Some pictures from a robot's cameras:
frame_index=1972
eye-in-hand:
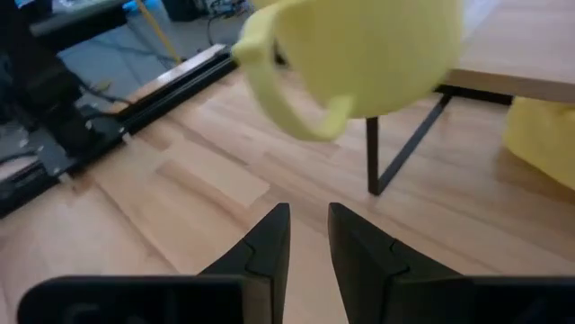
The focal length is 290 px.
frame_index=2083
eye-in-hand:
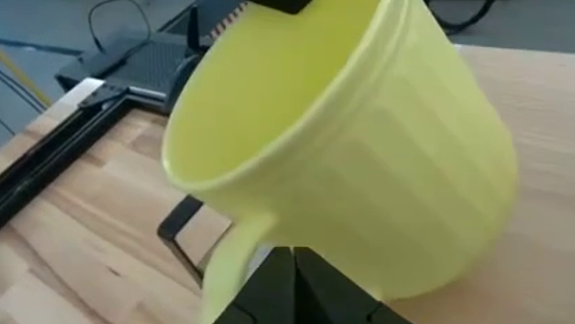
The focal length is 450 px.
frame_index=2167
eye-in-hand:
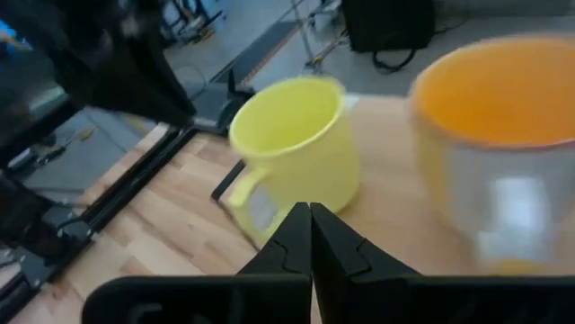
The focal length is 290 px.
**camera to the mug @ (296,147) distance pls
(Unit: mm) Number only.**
184

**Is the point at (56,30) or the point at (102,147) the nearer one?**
point at (56,30)

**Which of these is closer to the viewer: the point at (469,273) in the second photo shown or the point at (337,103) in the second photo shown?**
point at (337,103) in the second photo shown

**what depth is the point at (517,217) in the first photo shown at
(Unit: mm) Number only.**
251

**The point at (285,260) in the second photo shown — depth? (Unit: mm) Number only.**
94

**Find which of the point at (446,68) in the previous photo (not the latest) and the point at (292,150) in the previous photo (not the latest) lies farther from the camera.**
point at (446,68) in the previous photo (not the latest)

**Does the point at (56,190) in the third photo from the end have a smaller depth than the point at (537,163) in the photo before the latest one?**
no

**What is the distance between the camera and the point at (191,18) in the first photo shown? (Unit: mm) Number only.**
4563

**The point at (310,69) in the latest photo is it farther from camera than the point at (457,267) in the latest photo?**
yes

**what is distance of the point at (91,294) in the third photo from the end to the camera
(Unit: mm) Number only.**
35

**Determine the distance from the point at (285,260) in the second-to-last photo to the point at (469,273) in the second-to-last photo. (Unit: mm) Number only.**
106

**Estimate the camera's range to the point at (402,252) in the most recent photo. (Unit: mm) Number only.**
203

